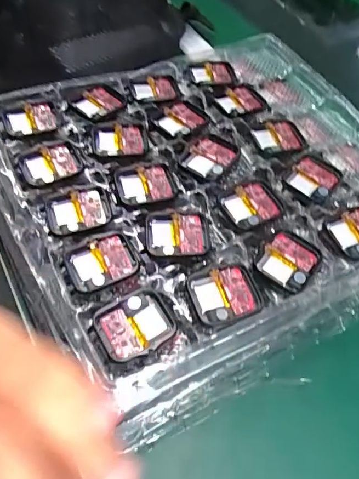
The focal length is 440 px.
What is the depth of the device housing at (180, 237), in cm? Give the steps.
Endpoints: (146, 234), (206, 234)
Physical size ≈ 4.1 cm
Size in pixels = 206 − 146 = 60 px
Depth = focal length × physical size ÷ size in pixels = 440 × 4.1 ÷ 60 = 30.1 cm
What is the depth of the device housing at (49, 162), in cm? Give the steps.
Endpoints: (19, 173), (76, 153)
Physical size ≈ 4.5 cm
Size in pixels = √((76 − 19)² + (173 − 153)²) = 60 px
Depth = focal length × physical size ÷ size in pixels = 440 × 4.5 ÷ 60 = 33.0 cm
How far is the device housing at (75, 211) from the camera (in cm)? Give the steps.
Endpoints: (47, 217), (108, 204)
Physical size ≈ 4.4 cm
Size in pixels = √((108 − 47)² + (217 − 204)²) = 62 px
Depth = focal length × physical size ÷ size in pixels = 440 × 4.4 ÷ 62 = 31.2 cm
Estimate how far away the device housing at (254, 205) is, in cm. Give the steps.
Endpoints: (236, 185), (263, 223)
Physical size ≈ 3.3 cm
Size in pixels = √((263 − 236)² + (223 − 185)²) = 47 px
Depth = focal length × physical size ÷ size in pixels = 440 × 3.3 ÷ 47 = 30.9 cm
